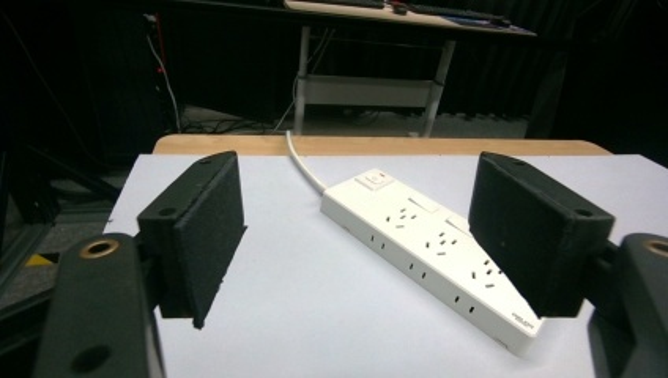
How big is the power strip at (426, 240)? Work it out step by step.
True span ~ 21.3 cm
Endpoints: (345, 181), (541, 324)
Span in the image = sqrt((541 - 345)**2 + (324 - 181)**2) = 243 px
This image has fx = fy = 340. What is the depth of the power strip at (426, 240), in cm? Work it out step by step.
Distance from the camera = focal length * true span / span in the image = 340 * 21.3 / 243 = 29.8 cm
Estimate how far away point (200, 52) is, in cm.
187.1
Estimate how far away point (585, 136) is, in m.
1.047
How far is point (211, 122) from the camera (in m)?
2.071
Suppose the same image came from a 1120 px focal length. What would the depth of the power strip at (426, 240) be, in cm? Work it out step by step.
Distance from the camera = focal length * true span / span in the image = 1120 * 21.3 / 243 = 98.2 cm
